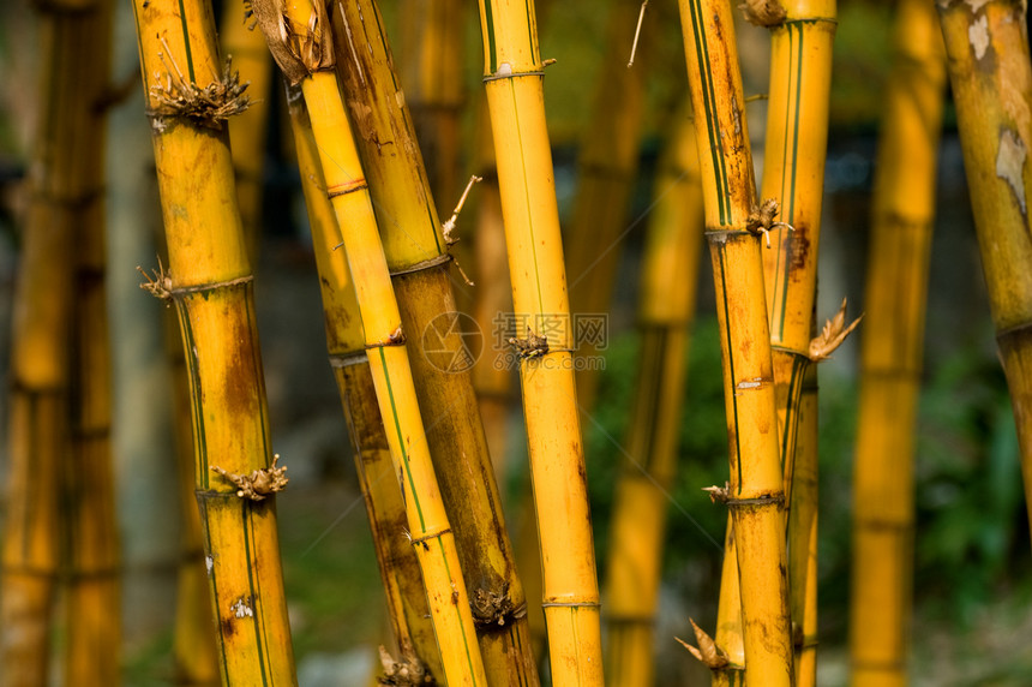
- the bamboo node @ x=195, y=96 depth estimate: 1.3 meters
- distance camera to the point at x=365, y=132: 1.3 meters
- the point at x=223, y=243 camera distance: 1.3 meters
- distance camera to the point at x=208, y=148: 1.3 meters
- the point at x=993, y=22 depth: 1.4 meters
